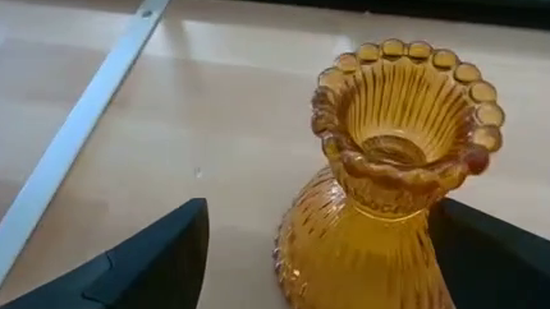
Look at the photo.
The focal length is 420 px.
the surface at (301,4) z-depth - 242 mm
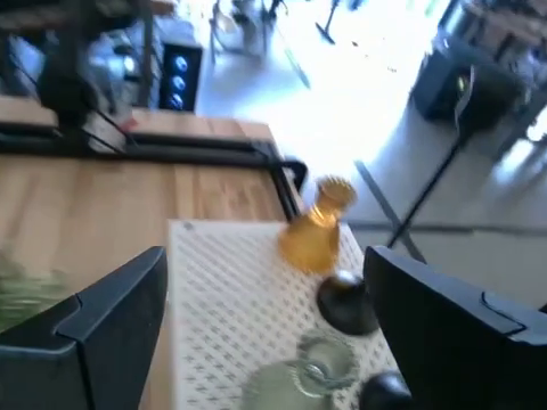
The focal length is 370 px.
the greenish holder at pixel (304,376) z-depth - 227 mm
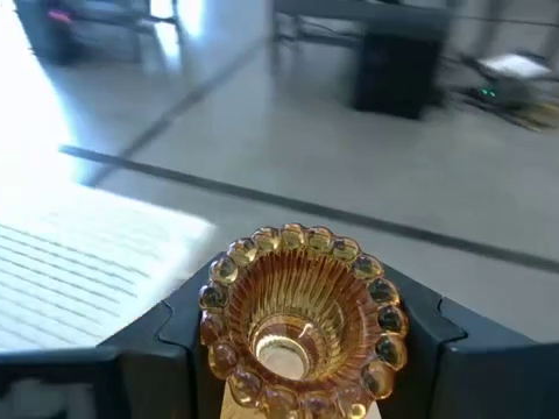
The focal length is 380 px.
the surface at (488,144) z-depth - 2312 mm
